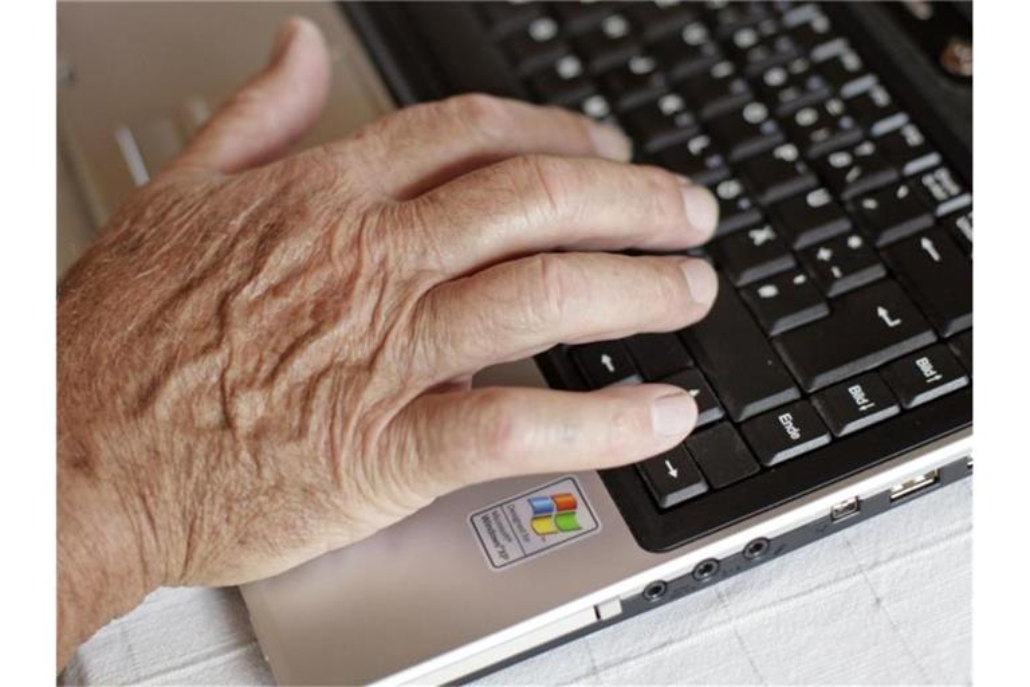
(1) is the arrow key at column 672, row 477 thinner than 3 cm across
Return a boolean.
Solution: True
(2) Not the length, the width: how wide is the black key at column 856, row 336? Roughly is fine. Use a full sentence.
Solution: The real width of the black key at column 856, row 336 is roughly 2 cm.
(3) From this vantage point, how far off is the black key at column 856, row 336? Roughly is fine. Use a full sentence.
Solution: Seen from the camera, the black key at column 856, row 336 lies at a depth of 44 cm.
